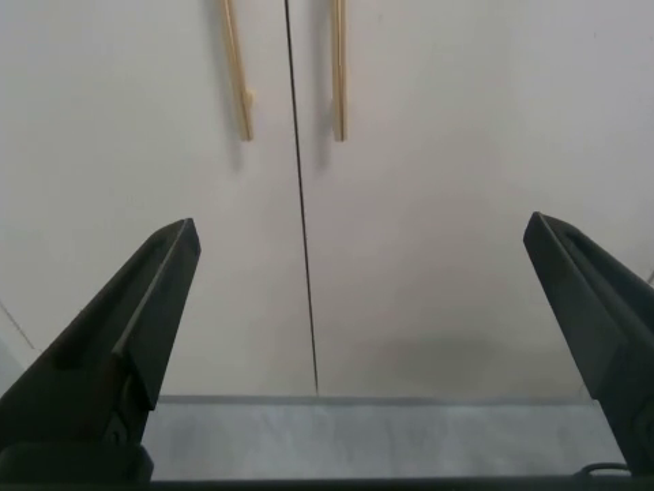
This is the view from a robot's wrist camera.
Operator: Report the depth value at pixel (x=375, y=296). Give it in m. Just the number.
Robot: 0.559
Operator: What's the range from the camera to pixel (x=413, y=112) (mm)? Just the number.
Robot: 392
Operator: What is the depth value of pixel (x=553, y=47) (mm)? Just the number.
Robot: 352
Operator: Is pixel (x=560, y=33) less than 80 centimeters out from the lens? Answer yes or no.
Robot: yes
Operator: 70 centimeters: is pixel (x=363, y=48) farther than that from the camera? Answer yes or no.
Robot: no
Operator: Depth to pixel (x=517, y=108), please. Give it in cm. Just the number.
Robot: 38.8
